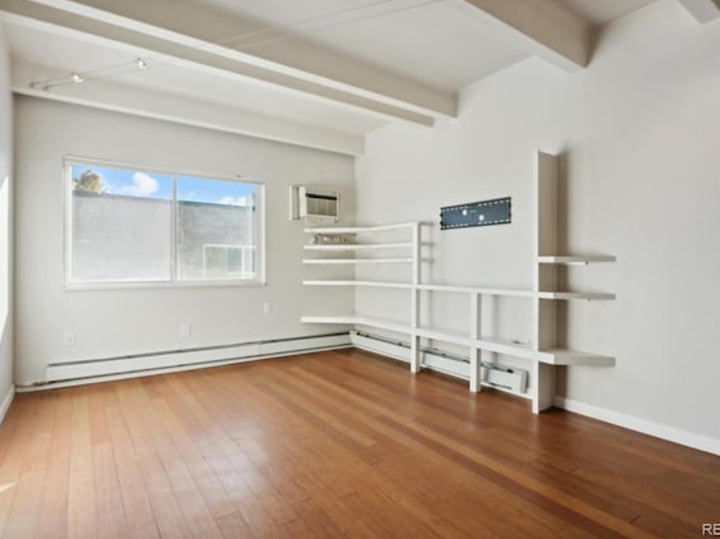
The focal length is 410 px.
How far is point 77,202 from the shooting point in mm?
3968

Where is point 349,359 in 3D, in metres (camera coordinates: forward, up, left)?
(4.82, -1.06, 0.12)

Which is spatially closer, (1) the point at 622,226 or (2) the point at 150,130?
(1) the point at 622,226

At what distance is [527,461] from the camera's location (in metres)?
2.29

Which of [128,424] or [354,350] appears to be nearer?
[128,424]

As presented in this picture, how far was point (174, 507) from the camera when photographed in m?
1.94

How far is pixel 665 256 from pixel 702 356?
65cm

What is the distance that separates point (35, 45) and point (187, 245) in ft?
6.76

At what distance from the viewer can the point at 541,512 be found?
71.8 inches

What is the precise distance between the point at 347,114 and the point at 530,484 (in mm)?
3916

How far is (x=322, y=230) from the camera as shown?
200 inches

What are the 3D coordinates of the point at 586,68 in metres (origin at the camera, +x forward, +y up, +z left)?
(2.94, 1.49, -1.67)

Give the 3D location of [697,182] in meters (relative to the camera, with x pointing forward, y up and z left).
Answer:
(2.41, 0.54, -2.07)

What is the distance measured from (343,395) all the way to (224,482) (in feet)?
4.81

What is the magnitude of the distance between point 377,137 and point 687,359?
154 inches

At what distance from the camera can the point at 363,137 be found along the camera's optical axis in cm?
535

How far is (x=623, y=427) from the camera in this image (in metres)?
2.74

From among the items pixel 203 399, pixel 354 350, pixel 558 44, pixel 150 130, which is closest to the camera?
pixel 558 44

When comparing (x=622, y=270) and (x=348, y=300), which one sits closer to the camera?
(x=622, y=270)

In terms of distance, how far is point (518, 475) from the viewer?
2141 millimetres

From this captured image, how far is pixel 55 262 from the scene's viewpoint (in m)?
3.80

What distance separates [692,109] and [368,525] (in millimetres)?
2984

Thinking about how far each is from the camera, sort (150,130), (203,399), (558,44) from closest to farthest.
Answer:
(558,44) < (203,399) < (150,130)
